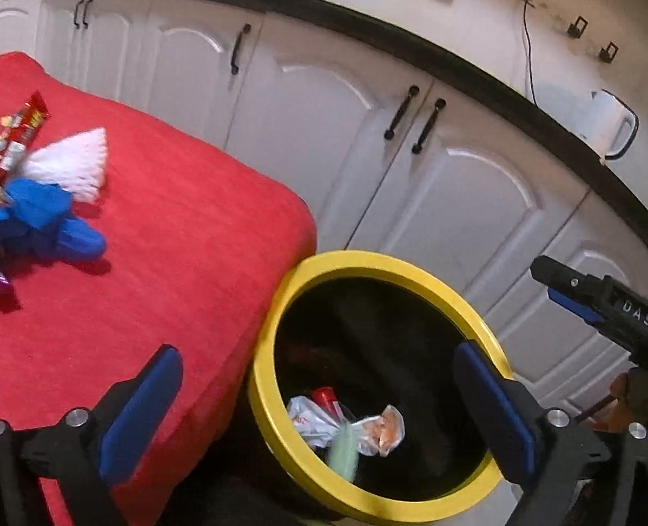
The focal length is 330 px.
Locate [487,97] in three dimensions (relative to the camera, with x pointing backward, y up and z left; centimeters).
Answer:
(-50.4, 30.2, -30.2)

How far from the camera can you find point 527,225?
2.000 feet

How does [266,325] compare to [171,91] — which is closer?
[266,325]

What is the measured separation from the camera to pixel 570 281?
169 millimetres

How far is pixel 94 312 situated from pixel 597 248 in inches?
33.25

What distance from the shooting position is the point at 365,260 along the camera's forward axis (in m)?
0.348

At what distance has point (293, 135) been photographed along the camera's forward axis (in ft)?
2.318

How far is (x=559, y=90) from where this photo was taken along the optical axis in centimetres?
81.2

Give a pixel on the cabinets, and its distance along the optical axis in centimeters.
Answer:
(449, 194), 64.8 centimeters

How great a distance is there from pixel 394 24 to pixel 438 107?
0.653 meters

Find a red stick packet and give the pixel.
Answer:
(21,130)

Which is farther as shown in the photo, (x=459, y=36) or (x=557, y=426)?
(x=459, y=36)

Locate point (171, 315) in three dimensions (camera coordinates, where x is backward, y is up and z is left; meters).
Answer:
(-0.159, -0.028, 0.079)

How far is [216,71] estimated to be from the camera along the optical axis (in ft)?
2.223

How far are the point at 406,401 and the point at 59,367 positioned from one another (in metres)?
0.410

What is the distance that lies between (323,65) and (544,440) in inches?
27.49

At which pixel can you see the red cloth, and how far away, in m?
(162, 259), 0.179 m

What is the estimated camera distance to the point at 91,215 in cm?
17.7

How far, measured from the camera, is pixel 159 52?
69.4 cm

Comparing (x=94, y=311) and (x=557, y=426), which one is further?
(x=94, y=311)
